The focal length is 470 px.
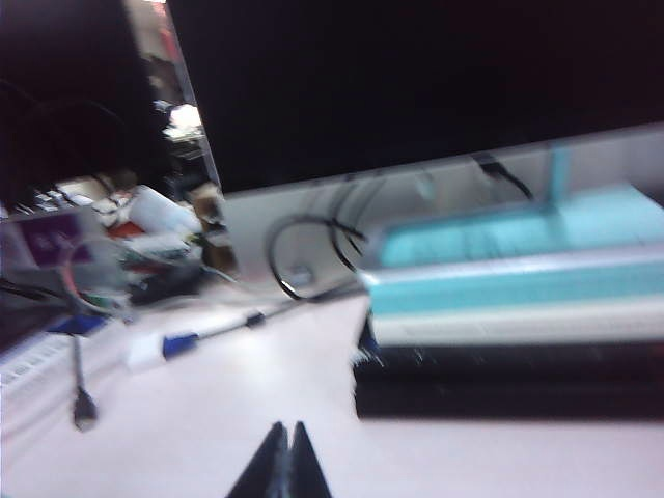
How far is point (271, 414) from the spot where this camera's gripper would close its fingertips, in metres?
0.346

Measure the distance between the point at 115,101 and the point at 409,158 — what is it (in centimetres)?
54.3

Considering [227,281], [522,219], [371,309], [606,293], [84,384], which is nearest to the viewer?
[606,293]

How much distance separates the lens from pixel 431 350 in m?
0.377

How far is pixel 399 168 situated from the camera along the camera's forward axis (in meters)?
0.415

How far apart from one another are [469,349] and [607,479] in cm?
11.8

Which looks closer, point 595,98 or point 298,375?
point 595,98

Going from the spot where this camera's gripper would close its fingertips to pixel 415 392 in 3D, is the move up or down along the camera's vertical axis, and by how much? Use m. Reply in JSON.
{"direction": "down", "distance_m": 0.076}

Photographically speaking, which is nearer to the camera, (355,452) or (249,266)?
(355,452)

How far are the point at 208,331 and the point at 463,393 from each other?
35.0cm

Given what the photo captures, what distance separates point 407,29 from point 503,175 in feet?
0.623

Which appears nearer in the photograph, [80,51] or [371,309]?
[371,309]

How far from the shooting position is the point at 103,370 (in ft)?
1.818

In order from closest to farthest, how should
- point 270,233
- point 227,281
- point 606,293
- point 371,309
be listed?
point 606,293
point 371,309
point 270,233
point 227,281

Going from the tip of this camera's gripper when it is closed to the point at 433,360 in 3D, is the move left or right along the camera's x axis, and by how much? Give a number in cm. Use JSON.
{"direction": "right", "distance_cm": 8.3}

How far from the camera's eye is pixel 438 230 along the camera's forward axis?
46.8 cm

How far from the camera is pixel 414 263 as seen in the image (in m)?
0.411

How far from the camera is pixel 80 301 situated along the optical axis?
0.705m

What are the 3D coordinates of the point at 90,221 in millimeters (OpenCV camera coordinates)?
(-365, -39, 700)

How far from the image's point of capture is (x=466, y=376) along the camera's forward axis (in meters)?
0.362

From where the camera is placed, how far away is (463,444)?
0.344 meters

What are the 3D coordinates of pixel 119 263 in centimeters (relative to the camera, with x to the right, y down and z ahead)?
(-33.9, 2.4, 73.8)

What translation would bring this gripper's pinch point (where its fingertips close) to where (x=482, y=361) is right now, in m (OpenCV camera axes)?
(0.118, 0.048, 0.259)

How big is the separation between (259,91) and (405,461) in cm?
31.2

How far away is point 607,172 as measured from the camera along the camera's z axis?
507 millimetres

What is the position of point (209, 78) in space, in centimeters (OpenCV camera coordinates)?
(-10.9, -14.3, 40.0)

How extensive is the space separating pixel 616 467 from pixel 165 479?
0.324m
